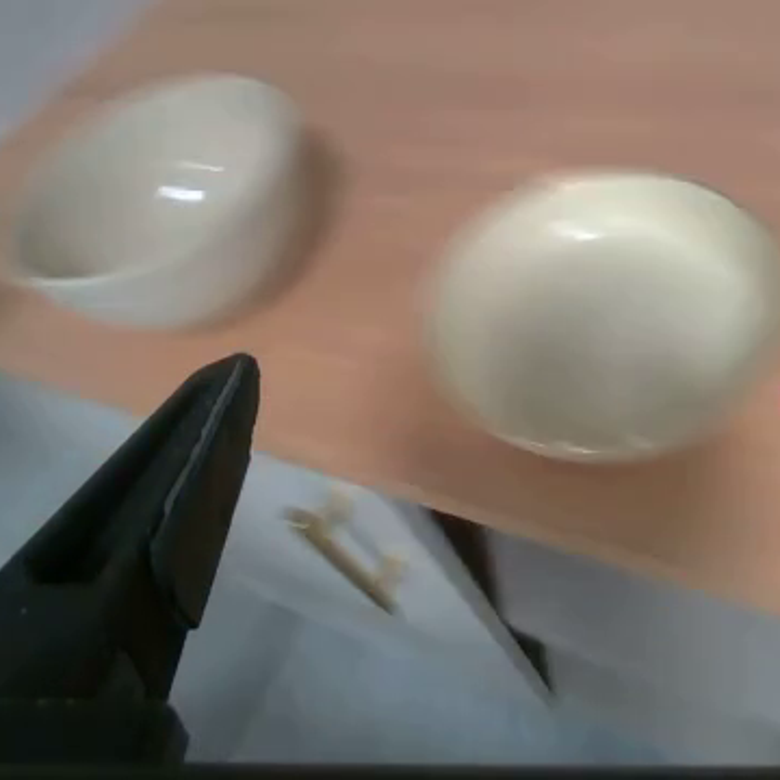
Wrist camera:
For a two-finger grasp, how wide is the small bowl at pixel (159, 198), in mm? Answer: 143 millimetres
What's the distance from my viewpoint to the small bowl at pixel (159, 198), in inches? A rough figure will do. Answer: 15 inches
